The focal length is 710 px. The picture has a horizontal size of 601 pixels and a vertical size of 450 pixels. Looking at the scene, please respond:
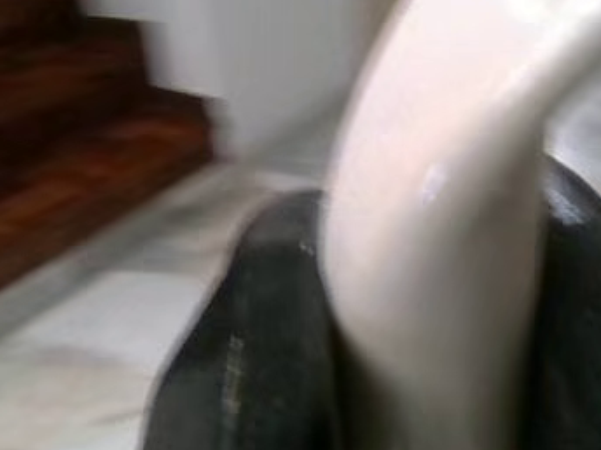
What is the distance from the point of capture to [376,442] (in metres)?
0.07

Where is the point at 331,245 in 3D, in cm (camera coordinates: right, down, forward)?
(0.3, 0.2, 6.5)

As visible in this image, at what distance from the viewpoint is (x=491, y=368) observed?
64mm

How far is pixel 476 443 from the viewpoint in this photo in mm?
72

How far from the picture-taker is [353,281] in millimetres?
62

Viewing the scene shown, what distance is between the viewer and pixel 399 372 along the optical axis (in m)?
0.07

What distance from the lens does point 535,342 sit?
65 millimetres

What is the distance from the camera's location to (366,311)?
6.2 cm

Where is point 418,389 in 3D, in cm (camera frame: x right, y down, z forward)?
(1.1, 1.5, 6.5)

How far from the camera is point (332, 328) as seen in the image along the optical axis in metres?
0.07

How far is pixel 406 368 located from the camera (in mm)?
64
